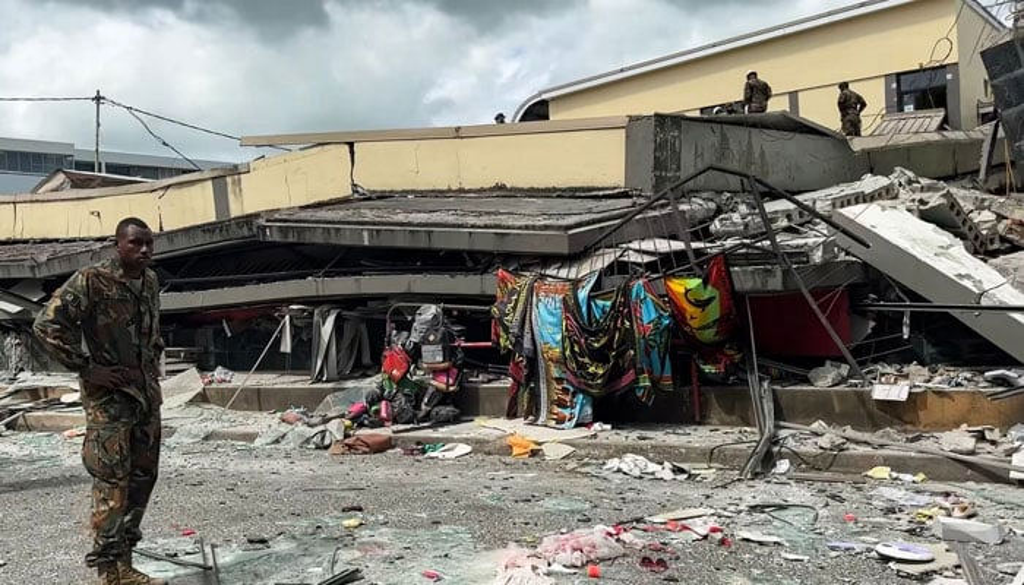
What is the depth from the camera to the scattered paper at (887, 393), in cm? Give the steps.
Edge pixels: (870, 391), (909, 392)
True span across the view ≈ 34.5 cm
Span in the image = √((909 - 870)² + (392 - 391)²) = 39 px
Focal length ≈ 860 px
Depth = focal length × true span / span in the image = 860 × 34.5 / 39 = 760.8 cm
